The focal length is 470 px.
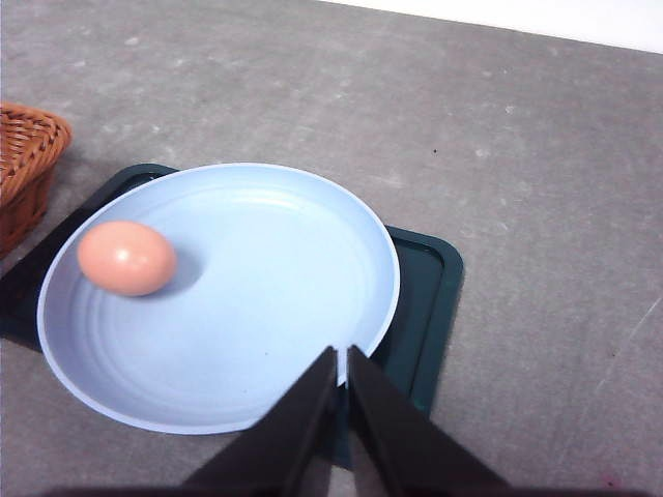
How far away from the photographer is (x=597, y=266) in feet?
1.06

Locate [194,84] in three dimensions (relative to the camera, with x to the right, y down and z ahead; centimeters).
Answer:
(-14.8, -16.6, 47.7)

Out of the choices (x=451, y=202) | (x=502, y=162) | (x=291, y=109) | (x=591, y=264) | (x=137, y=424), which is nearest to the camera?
(x=137, y=424)

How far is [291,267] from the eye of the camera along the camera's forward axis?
0.30 metres

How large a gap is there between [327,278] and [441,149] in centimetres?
18.3

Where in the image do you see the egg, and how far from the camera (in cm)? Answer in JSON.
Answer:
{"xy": [126, 258], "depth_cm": 25.8}

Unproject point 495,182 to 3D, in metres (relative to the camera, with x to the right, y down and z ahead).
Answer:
(0.126, -0.053, 0.382)

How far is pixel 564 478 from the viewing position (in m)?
0.23

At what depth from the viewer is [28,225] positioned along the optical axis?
323 millimetres

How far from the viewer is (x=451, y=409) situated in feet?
0.82

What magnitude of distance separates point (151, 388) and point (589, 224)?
316 millimetres

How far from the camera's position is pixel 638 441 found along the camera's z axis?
0.791 ft

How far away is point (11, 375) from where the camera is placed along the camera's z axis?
25.7 cm

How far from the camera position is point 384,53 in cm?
53.4

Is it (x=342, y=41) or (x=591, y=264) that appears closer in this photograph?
(x=591, y=264)

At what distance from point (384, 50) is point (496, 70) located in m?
0.13

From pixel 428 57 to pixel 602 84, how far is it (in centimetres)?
18.5

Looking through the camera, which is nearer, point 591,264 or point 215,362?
point 215,362
